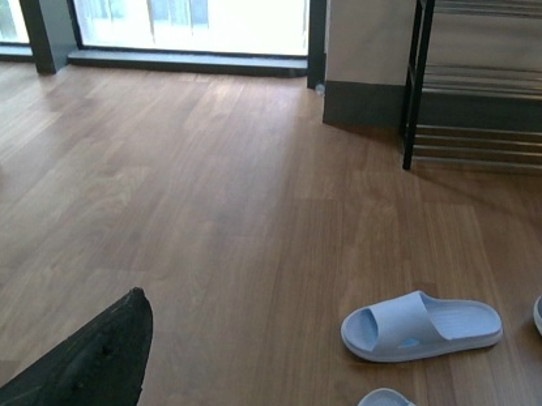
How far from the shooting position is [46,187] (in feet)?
3.745

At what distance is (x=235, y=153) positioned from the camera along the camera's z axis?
1229mm

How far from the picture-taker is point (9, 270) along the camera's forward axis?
0.903 metres

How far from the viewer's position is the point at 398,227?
94.9cm

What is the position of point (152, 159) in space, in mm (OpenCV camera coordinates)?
(-271, -100, 1223)

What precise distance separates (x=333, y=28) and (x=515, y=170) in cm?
51.0

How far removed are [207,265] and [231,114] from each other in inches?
25.23

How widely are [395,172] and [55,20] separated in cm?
127.4

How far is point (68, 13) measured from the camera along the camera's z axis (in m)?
1.786

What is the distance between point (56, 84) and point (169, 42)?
397 mm

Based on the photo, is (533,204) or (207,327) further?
(533,204)

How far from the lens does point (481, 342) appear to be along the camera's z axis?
0.703m

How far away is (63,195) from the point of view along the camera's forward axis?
1111 millimetres

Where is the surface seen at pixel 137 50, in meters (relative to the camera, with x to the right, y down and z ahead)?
(-0.460, -0.533, 1.842)

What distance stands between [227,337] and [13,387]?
69.9 centimetres

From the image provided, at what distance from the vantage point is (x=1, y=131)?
139.7cm

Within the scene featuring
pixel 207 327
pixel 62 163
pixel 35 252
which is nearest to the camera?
pixel 207 327

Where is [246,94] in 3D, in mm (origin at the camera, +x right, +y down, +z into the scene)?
(-70, -321, 1546)

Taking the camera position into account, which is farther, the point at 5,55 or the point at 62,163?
the point at 5,55

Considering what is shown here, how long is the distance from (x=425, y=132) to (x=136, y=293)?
124.5 cm

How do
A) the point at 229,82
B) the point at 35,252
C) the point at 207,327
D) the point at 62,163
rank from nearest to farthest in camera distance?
the point at 207,327 → the point at 35,252 → the point at 62,163 → the point at 229,82

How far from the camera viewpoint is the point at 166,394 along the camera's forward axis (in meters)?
0.679
